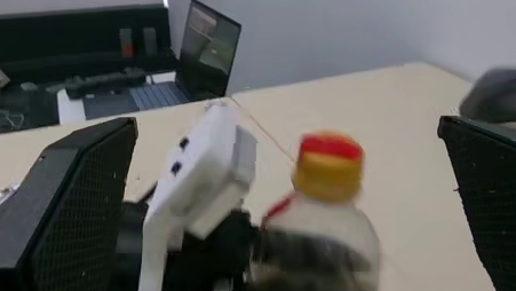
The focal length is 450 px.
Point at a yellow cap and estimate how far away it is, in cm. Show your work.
Pixel: (330, 167)
Opposite edges: (323, 199), (336, 133)
Span in the image = √((336 − 323)² + (199 − 133)²) = 67 px
Real span ≈ 3.1 cm
Distance = focal length × real span / span in the image = 450 × 3.1 / 67 = 20.8 cm
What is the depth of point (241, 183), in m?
0.18
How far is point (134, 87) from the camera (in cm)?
102.9
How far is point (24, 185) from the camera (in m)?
0.07
